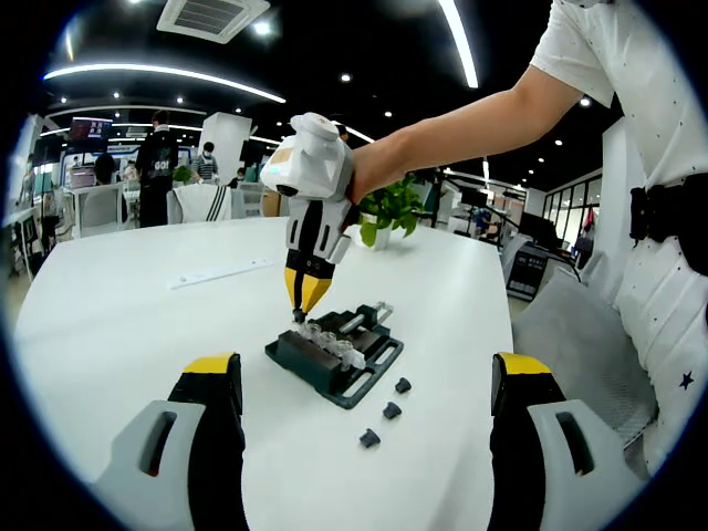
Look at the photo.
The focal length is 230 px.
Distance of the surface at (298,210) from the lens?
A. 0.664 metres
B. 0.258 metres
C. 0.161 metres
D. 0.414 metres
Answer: B. 0.258 metres
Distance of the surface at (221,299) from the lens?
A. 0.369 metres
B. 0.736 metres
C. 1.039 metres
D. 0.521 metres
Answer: A. 0.369 metres
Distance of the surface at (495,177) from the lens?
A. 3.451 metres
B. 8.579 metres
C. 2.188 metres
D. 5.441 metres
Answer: D. 5.441 metres
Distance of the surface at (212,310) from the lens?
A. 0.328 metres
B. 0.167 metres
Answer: A. 0.328 metres
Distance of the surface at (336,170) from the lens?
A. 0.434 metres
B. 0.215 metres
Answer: B. 0.215 metres
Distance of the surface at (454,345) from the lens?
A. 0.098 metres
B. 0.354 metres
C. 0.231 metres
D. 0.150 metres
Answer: B. 0.354 metres
